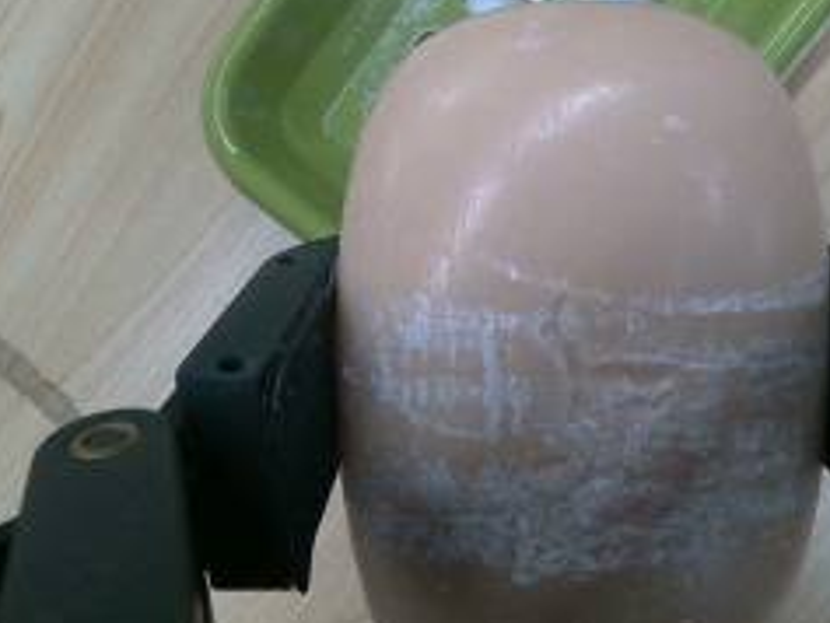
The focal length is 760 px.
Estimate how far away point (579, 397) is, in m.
0.07
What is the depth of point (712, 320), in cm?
7.0
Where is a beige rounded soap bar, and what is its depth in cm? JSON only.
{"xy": [583, 274], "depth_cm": 6.8}
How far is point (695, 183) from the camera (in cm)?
7.0
